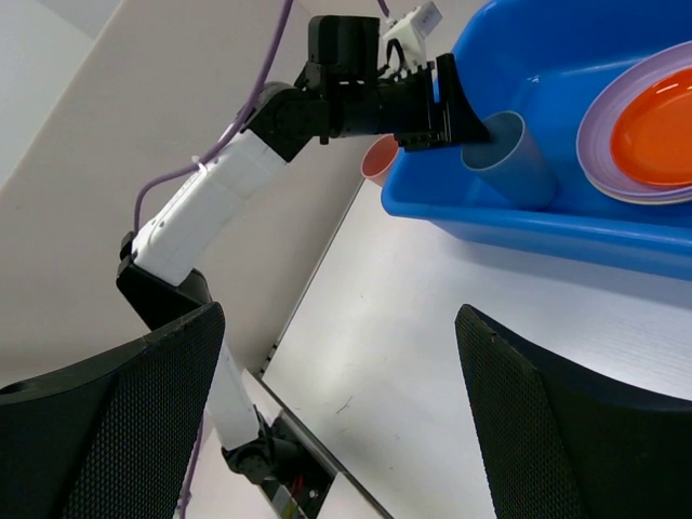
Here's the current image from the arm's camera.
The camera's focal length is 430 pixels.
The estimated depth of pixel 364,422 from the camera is 639mm.
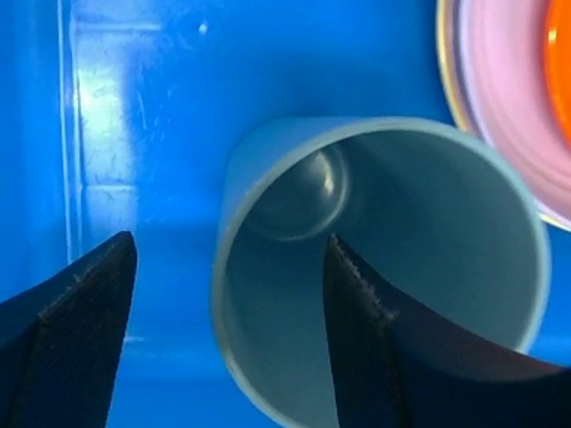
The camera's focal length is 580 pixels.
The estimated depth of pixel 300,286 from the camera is 235mm.
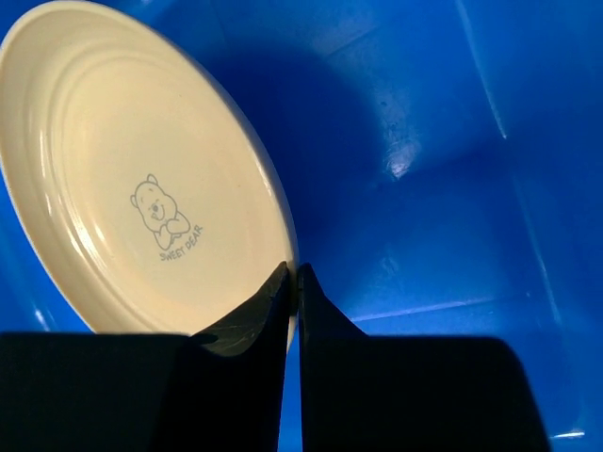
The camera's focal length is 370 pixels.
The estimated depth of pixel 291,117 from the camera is 192mm.
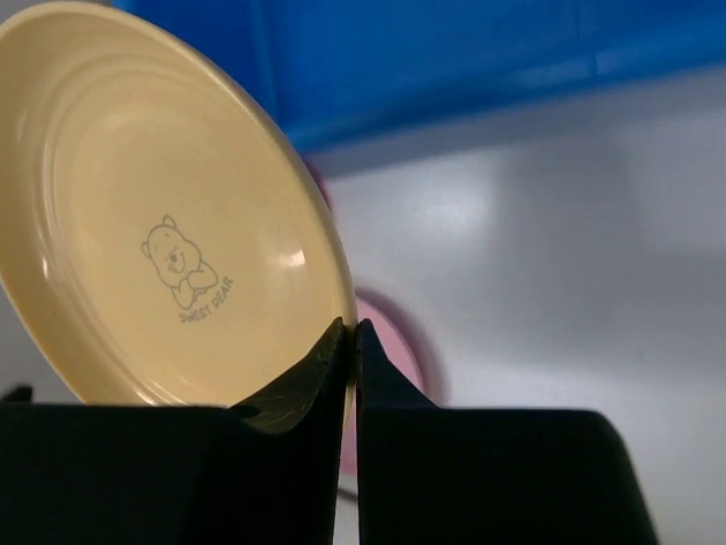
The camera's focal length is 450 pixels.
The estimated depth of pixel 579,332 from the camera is 340mm.
